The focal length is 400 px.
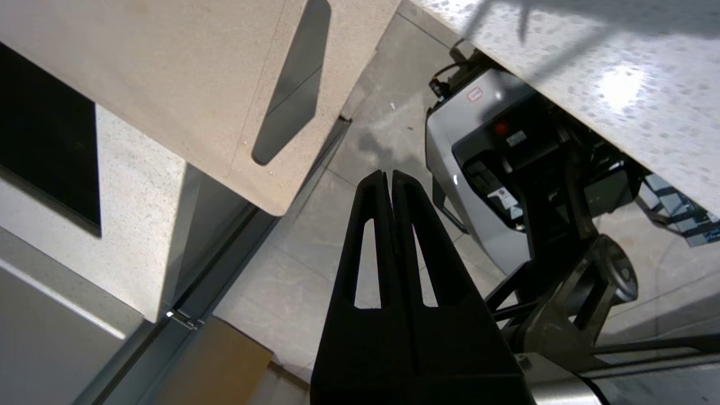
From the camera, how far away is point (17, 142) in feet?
1.92

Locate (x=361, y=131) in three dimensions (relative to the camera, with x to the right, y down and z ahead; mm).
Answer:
(3, -225, 1271)

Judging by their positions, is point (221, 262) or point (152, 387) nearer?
point (152, 387)

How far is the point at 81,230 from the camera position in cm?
55.7

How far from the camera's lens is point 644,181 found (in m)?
0.79

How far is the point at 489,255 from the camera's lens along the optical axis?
1.07m

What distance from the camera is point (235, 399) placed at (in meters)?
2.20

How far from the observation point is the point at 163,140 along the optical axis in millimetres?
371

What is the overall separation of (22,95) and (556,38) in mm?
765

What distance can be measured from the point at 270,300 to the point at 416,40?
5.076 ft

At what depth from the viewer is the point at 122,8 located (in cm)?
30.0

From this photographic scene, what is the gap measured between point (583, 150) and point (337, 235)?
95.6 centimetres

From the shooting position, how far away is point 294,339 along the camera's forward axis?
227.0 cm

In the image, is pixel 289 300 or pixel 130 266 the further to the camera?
pixel 289 300

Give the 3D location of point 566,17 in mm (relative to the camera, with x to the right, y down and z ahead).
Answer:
(105, -94, 205)

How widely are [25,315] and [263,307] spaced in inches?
63.44

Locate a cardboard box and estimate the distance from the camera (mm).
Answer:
(213, 371), 2233 mm

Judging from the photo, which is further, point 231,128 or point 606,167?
point 606,167
